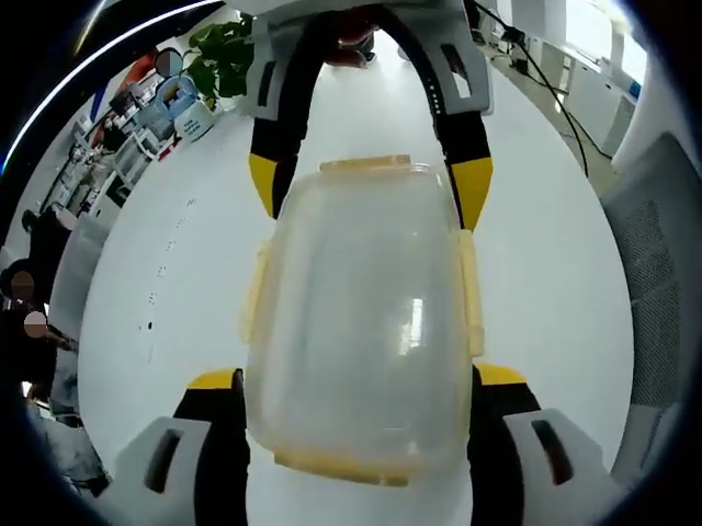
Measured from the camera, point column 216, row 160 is 0.348 m away.
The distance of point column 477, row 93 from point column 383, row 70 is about 0.488 m.
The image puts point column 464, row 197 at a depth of 0.104 m.
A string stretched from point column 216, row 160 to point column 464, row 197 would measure 0.429 m.
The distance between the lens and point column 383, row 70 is 0.393 m.
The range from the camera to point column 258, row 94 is 0.095 m.
